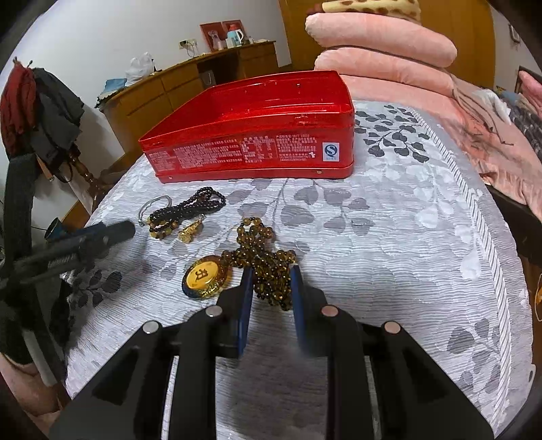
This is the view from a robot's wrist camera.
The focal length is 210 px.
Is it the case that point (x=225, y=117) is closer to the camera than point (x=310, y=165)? no
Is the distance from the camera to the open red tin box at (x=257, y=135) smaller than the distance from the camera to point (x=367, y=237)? no
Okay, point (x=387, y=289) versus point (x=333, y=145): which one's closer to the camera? point (x=387, y=289)
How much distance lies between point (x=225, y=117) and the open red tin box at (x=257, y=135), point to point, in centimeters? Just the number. 25.1
